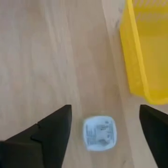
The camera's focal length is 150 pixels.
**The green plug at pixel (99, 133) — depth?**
149 mm.

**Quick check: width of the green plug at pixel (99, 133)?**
34 mm.

